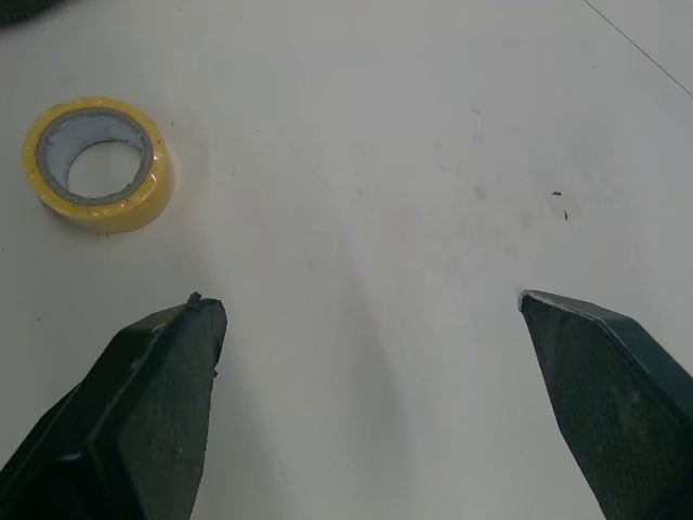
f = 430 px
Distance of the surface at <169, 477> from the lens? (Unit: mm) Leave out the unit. 66
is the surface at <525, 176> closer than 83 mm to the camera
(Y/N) N
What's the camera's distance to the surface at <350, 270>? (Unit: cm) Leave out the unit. 16.4
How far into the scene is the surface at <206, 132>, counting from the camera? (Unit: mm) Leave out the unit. 164
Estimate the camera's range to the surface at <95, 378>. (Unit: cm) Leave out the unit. 6.0
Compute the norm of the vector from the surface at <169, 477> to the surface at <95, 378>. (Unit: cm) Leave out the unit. 2.0
